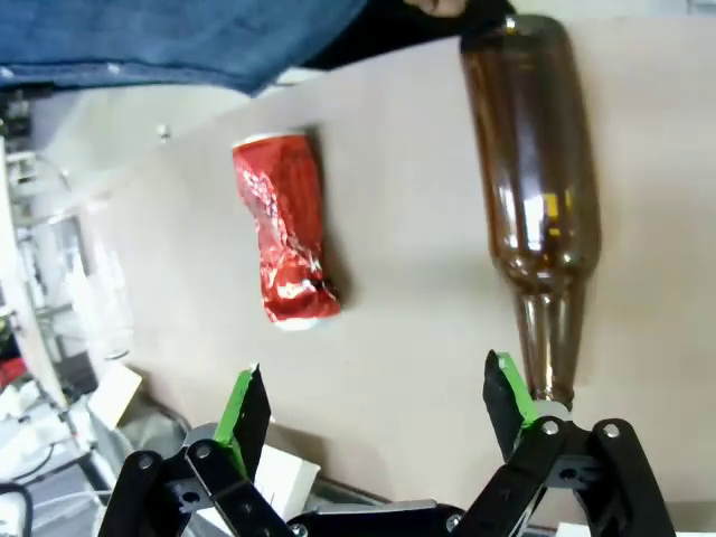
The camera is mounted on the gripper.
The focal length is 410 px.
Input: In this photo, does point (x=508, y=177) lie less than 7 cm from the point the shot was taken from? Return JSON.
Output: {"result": false}
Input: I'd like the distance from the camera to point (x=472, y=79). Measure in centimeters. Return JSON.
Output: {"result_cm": 16.0}
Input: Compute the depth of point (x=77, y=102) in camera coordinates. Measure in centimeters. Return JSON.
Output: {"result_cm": 236.3}
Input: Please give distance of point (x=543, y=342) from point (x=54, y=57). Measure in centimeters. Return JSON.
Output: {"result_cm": 35.4}
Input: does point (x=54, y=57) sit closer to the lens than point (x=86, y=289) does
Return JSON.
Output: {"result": true}
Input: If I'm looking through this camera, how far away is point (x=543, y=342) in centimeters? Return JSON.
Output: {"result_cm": 17.8}
